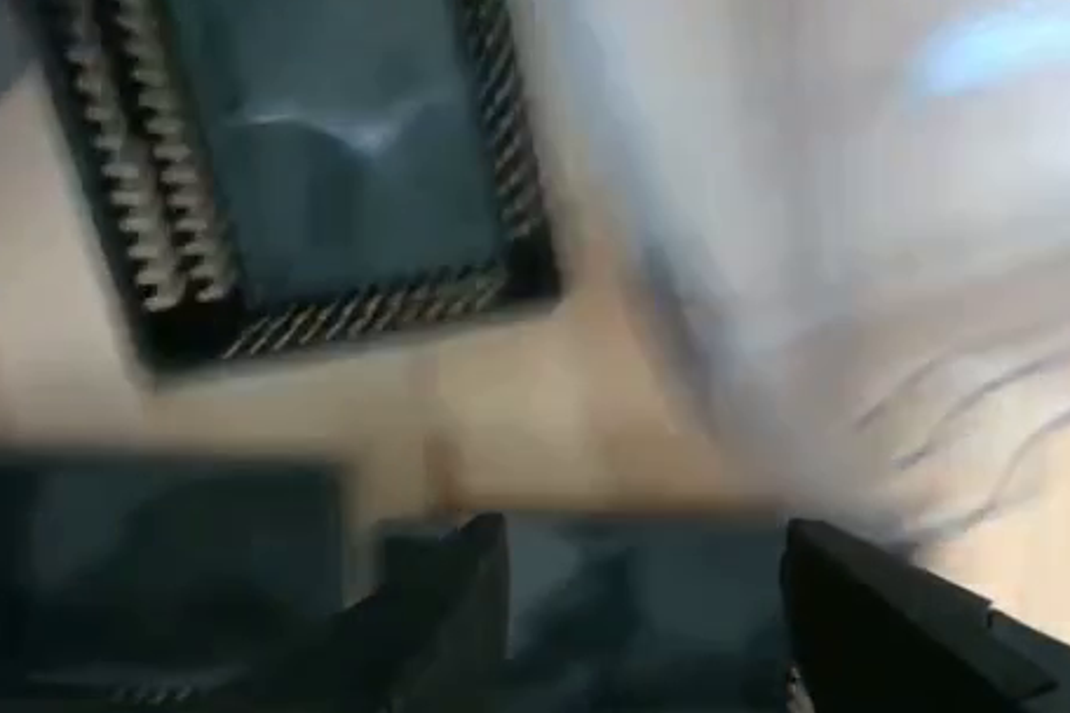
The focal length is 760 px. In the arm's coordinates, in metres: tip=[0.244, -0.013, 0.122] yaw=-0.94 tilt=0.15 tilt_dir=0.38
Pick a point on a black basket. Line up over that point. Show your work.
Black basket: pixel (637, 606)
Spot straight below the gripper: (606, 377)
Offset right in the image ~ 0.011 m
Offset up in the image ~ -0.078 m
Image right, in the arm's axes = (cos(yaw), sin(yaw)) = (cos(-0.94), sin(-0.94)) = (0.590, -0.808)
Image up, in the arm's axes = (-sin(yaw), cos(yaw)) = (0.808, 0.590)
Move = offset right * image right + offset up * image up = 0.011 * (0.590, -0.808) + (-0.078) * (0.808, 0.590) = (-0.057, -0.055) m
New position = tip + move = (0.244, -0.013) + (-0.057, -0.055) = (0.187, -0.068) m
Distance to move = sqrt((-0.057)**2 + (-0.055)**2) = 0.079 m
Already lined up (within 0.02 m)? 0.079 >= 0.02, so no
